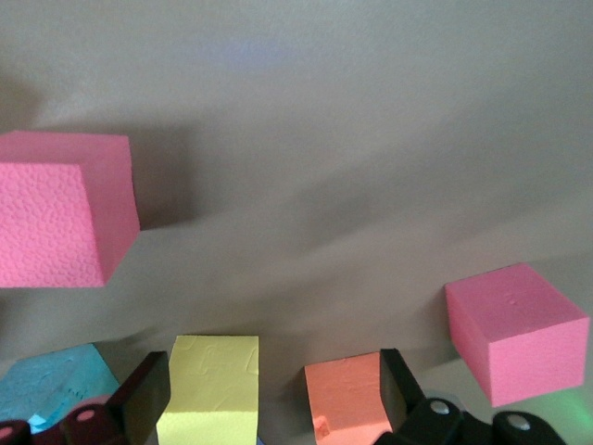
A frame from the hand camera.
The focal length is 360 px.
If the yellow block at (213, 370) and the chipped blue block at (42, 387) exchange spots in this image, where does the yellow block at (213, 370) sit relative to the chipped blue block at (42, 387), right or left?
left
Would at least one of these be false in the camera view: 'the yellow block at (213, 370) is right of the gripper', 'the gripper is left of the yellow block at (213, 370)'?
yes
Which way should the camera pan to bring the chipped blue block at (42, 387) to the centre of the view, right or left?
left
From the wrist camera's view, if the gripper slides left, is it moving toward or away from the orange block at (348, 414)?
away from
